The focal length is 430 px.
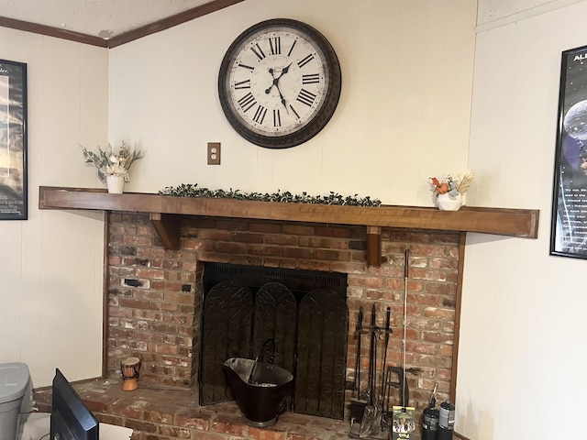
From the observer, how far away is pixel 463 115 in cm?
212

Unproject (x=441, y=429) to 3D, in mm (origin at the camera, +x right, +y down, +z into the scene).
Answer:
(717, 1014, 2092)

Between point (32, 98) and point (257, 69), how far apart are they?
4.20 ft

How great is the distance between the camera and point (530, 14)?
6.16 feet

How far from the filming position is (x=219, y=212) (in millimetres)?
2201

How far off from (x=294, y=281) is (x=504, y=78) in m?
1.49

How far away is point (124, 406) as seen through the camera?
243cm

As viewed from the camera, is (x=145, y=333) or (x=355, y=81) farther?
(x=145, y=333)

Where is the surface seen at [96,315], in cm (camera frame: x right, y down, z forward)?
(-123, 60, 270)

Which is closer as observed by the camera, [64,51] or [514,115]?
[514,115]

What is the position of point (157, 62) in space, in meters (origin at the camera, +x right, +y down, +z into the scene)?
(-0.80, -0.93, 2.55)

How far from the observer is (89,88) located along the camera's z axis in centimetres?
259

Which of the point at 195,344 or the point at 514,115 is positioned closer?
the point at 514,115

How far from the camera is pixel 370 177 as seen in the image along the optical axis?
7.35 ft

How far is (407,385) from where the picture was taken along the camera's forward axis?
2.29 meters

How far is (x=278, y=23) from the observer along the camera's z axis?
2285 millimetres

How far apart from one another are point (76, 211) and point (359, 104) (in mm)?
1772

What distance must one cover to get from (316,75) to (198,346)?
5.75 feet

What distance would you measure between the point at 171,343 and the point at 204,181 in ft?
3.36

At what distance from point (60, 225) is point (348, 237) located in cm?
168

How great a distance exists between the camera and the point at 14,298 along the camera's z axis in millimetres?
2436
